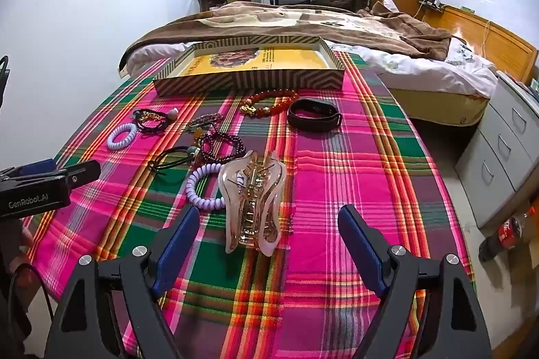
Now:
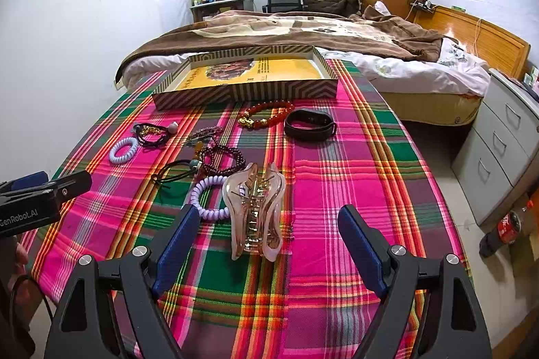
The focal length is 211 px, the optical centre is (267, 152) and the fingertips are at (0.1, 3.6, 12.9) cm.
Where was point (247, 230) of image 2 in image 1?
[243, 221]
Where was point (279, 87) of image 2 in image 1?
[284, 75]
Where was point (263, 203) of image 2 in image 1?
[261, 193]
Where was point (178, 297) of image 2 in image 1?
[168, 289]
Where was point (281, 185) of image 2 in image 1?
[281, 174]
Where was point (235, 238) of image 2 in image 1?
[230, 229]
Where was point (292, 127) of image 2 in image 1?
[296, 116]
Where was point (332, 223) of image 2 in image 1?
[334, 217]
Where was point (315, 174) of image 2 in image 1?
[318, 165]
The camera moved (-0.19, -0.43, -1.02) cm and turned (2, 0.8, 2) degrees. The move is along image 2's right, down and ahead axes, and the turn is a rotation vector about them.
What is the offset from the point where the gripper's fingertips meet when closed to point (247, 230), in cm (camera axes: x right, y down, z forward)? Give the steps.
Match in image 1: (243, 221)
Lens distortion: small
Without the rotation = (243, 221) rotated by (-2, -0.8, -2) degrees = (242, 230)
Shift in x = 242 − 247 = -5 px, too small to triangulate
Depth ≈ 13.8 cm
Right of the camera ≈ -1.4 cm
Down from the camera ≈ 5.4 cm
From the fingertips = (right, down, depth) − fingertips = (-1.4, 5.4, 13.8) − (0.1, 3.6, 12.9) = (-1.5, 1.8, 0.9) cm
If I closed now, would that point be between the fingertips? no
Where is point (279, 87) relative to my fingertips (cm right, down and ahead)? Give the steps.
Match in image 1: (284, 75)
Lens distortion: small
Without the rotation = (284, 75) rotated by (-2, -0.8, -2) degrees = (278, 83)
Shift in y = 83 − 87 = -4 px, too small to triangulate
Depth ≈ 31.9 cm
Right of the camera ≈ 2.0 cm
Down from the camera ≈ -10.3 cm
From the fingertips = (right, down, depth) − fingertips = (2.0, -10.3, 31.9) − (0.1, 3.6, 12.9) = (1.9, -13.9, 19.0) cm
If I closed now, would that point be between the fingertips? no
